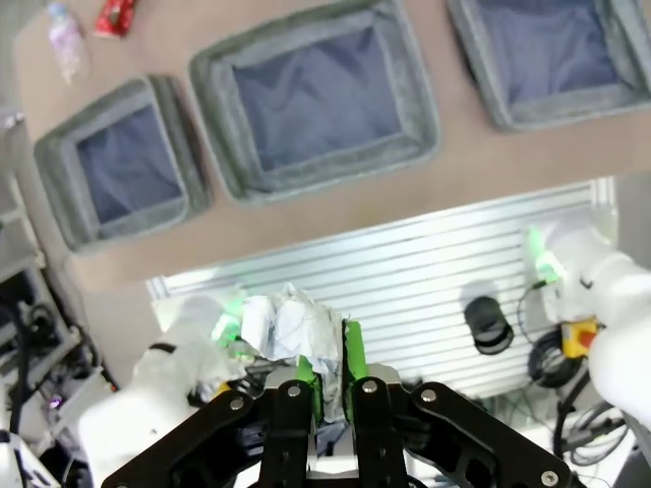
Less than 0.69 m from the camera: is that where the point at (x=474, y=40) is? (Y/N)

Y

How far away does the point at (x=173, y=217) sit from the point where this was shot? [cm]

57.2 cm

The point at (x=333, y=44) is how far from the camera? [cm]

45.7 cm

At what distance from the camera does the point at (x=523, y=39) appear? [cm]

41.1 cm

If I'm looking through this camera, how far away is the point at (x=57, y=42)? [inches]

17.5 in

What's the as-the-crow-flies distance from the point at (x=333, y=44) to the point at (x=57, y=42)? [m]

0.478 m

